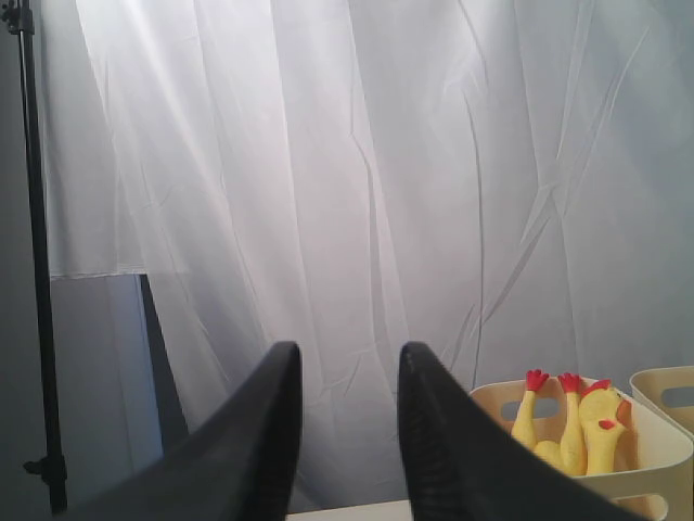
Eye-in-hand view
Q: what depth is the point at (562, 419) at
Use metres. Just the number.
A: 0.685
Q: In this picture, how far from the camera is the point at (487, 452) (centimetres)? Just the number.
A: 7.5
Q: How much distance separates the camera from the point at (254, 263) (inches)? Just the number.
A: 33.9
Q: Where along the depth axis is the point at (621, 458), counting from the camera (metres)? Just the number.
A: 0.599
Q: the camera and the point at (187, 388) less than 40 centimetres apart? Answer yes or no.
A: No
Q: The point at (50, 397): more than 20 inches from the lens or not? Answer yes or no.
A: Yes
